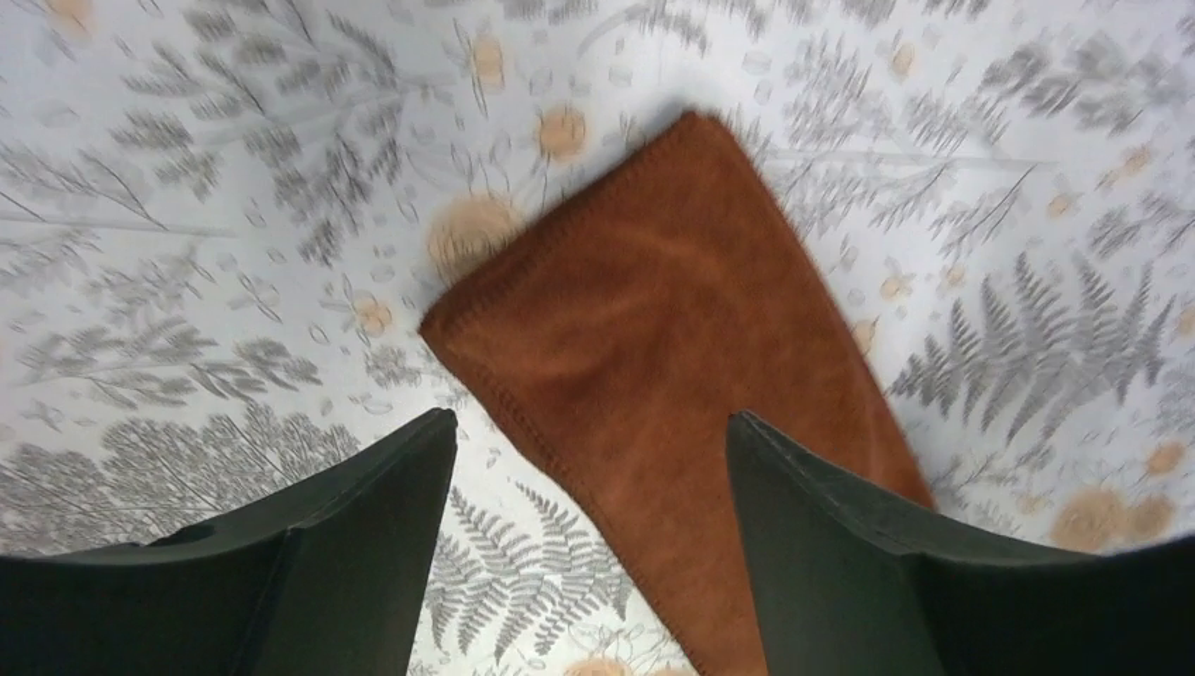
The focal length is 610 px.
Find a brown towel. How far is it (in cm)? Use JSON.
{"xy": [644, 323], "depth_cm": 25.7}
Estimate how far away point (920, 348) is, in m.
0.292
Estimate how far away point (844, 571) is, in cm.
8.0
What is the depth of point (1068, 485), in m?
0.333
